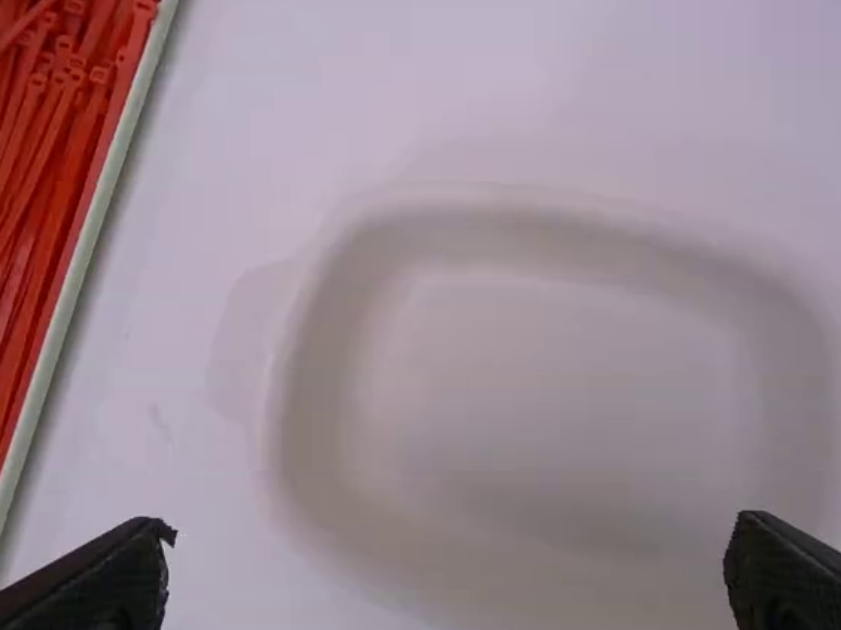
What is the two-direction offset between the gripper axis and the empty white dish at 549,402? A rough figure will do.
The gripper should go 2 in right and 2 in down.
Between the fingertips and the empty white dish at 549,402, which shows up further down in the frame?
In the frame, the fingertips appear further down.
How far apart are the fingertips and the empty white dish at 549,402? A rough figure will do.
6 in in a straight line.
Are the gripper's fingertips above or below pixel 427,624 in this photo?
The gripper's fingertips appear above pixel 427,624 in the photo.
